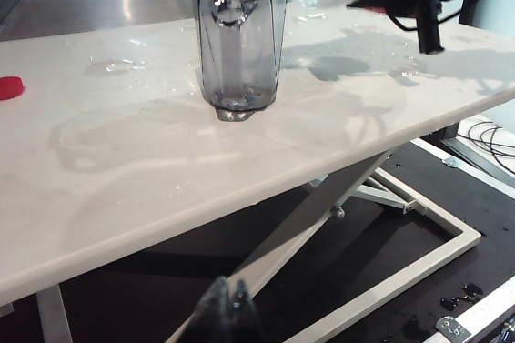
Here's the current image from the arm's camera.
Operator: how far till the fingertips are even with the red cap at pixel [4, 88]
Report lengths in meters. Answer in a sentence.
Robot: The axial distance from the jaws to the red cap at pixel [4, 88] is 0.296 meters.
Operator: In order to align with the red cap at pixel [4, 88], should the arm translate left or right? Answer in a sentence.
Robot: The red cap at pixel [4, 88] is positioned to the gripper's left.
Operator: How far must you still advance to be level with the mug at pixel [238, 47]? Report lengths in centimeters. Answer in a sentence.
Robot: The fingertips would draw even with the mug at pixel [238, 47] after a forward move of 26.0 centimeters.
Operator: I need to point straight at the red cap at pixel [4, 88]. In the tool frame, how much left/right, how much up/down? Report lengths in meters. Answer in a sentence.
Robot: Aligning the claw with the red cap at pixel [4, 88] in the gripper's frame takes 0.246 meters to the left and 0.077 meters down.
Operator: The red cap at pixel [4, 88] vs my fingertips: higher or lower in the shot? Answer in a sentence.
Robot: The red cap at pixel [4, 88] is higher in the shot.
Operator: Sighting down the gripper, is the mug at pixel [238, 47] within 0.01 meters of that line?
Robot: no
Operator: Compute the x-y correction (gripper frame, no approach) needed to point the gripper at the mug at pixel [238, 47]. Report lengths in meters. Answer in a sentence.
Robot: To center the mug at pixel [238, 47] on the tool axis, the gripper moves 0.019 meters to the left and 0.024 meters down.
